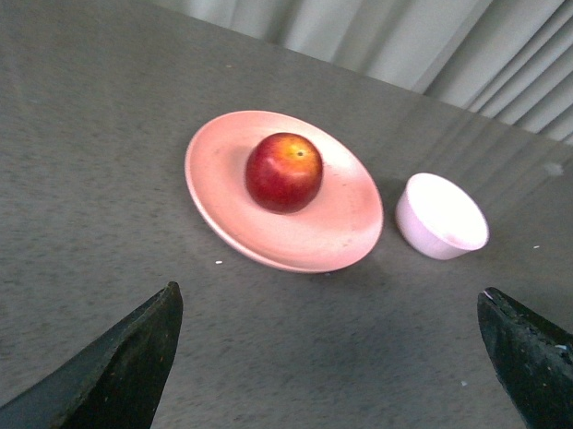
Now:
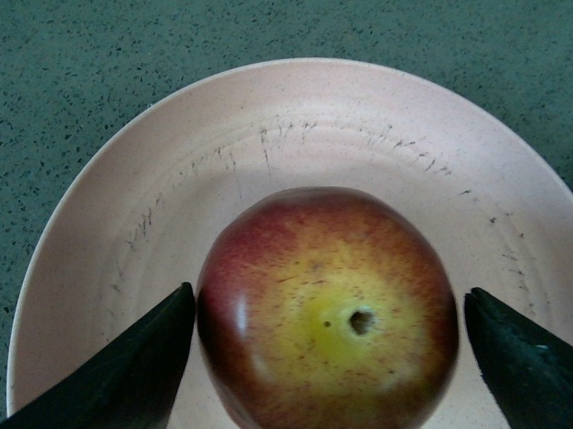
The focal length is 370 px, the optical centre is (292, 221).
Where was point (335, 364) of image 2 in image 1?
[294, 159]
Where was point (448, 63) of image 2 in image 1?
[338, 134]
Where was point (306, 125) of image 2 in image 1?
hidden
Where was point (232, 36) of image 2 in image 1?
[251, 102]
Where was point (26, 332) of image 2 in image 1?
[190, 159]
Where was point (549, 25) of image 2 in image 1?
[381, 132]
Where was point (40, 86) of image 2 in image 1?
[173, 98]
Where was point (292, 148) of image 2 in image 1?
hidden
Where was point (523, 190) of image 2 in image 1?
[356, 172]
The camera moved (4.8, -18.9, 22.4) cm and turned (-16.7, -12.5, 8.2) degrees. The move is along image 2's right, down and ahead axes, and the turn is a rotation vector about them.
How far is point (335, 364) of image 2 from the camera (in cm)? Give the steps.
Same point in image 1: (294, 159)
Lens distortion: small
Without the rotation = (294, 159) rotated by (16.7, 12.5, -8.2) degrees = (362, 30)
Disparity in y = 30 - 364 = -334 px
Pixels from centre = 30 - 221 = -191 px
Depth = (focal length × move down - pixels from centre × move ahead) / disparity = (370 × (-18.9) - (-191) × 22.4) / (-334) = (-6993 - (-4278.4)) / (-334) = -2714.6 / (-334) = 8.1 cm
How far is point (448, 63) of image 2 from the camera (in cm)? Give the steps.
Same point in image 1: (338, 134)
Lens distortion: small
Without the rotation = (338, 134) rotated by (16.7, 12.5, -8.2) degrees = (411, -14)
Disparity in y = -14 - 63 = -77 px
Pixels from centre = -14 - 221 = -235 px
Depth = (focal length × move down - pixels from centre × move ahead) / disparity = (370 × (-18.9) - (-235) × 22.4) / (-77) = (-6993 - (-5264)) / (-77) = -1729 / (-77) = 22.5 cm
